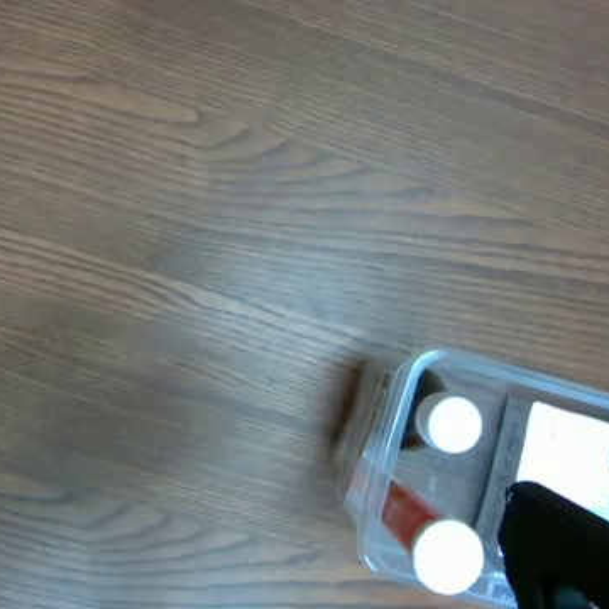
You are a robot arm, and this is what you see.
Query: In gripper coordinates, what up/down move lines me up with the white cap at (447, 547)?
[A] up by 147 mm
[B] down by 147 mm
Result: B
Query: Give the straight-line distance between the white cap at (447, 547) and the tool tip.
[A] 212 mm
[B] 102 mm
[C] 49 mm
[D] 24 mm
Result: A
